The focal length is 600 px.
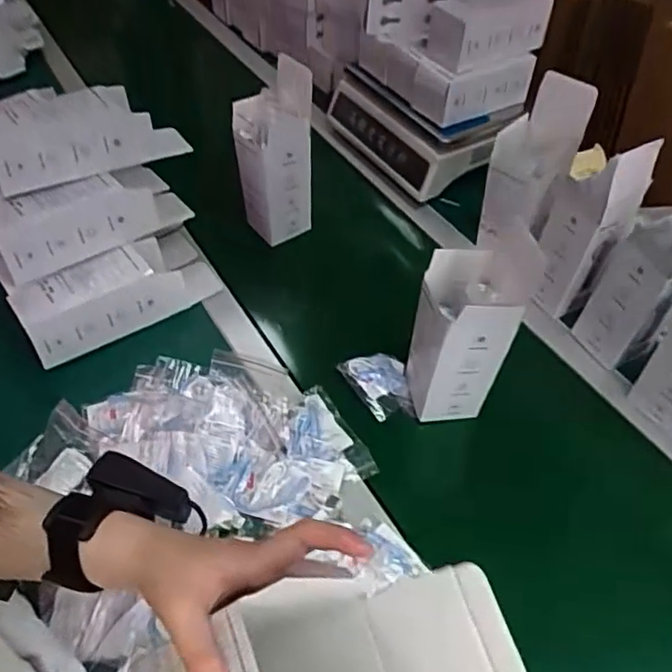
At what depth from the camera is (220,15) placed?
130.2cm

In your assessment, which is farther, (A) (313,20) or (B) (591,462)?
(A) (313,20)

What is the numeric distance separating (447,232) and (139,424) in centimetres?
52.1

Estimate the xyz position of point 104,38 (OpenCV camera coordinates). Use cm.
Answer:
(-54.5, -70.2, 140.6)

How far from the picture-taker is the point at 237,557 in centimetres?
31.1

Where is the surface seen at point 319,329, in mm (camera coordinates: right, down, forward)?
(-27, -10, 959)

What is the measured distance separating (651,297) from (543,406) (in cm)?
19.3

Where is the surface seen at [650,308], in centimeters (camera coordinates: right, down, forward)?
(34.6, -3.0, 65.5)

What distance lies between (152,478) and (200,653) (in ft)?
0.47

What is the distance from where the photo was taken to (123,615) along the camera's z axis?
0.54m

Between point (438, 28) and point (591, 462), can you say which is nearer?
point (591, 462)

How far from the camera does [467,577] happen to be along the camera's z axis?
265 millimetres

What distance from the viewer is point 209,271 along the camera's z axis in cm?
82.8

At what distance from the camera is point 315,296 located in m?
0.95

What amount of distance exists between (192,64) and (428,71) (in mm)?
726

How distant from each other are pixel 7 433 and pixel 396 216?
2.087 ft

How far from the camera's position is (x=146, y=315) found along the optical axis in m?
0.76

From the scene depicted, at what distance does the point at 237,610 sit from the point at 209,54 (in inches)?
50.69

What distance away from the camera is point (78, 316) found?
71.6 cm

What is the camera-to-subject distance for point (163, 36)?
1385 millimetres

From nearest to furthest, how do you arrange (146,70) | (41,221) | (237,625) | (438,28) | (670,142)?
(237,625) → (41,221) → (438,28) → (670,142) → (146,70)

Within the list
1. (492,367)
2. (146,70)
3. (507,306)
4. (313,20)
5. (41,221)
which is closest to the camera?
(507,306)
